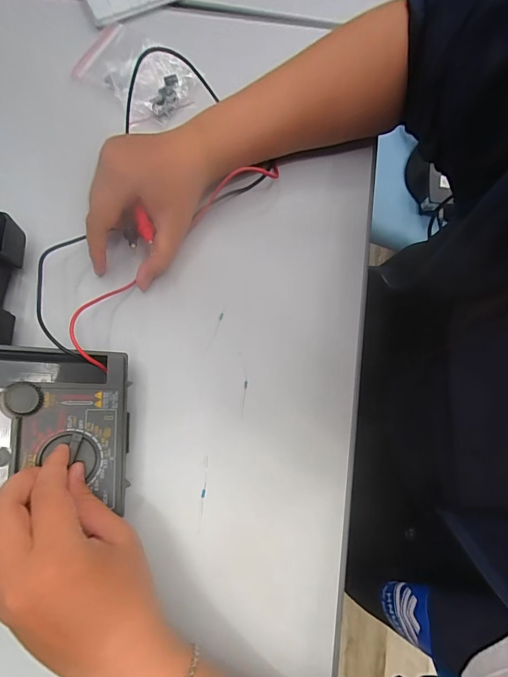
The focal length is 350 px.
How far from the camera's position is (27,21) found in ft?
1.127

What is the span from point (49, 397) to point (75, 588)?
0.123 metres

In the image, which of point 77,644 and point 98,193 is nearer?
point 77,644

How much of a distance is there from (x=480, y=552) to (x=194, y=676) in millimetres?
174

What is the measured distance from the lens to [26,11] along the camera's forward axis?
347 mm

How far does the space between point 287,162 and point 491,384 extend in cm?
25.3

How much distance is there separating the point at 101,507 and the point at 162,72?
1.247 feet

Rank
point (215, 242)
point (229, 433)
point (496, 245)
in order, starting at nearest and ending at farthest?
point (496, 245), point (229, 433), point (215, 242)

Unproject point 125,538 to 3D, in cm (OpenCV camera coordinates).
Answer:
(-7.9, 12.4, 20.1)

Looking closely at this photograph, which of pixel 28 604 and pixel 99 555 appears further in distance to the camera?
pixel 99 555

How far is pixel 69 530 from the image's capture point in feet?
0.558

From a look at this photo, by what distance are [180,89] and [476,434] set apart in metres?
0.388

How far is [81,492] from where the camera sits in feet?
0.698

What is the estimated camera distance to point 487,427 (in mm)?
241

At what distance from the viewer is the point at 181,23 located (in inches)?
15.37

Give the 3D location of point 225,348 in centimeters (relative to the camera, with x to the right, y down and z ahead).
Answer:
(-2.6, 1.1, 30.5)

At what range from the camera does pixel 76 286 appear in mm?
308

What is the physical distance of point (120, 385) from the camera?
259mm

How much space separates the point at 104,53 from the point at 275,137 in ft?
0.625

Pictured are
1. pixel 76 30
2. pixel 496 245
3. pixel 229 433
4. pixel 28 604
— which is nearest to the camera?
pixel 28 604

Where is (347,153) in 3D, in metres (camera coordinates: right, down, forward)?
(0.085, -0.168, 0.352)

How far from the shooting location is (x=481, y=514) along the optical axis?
8.62 inches

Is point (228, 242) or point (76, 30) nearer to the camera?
point (228, 242)
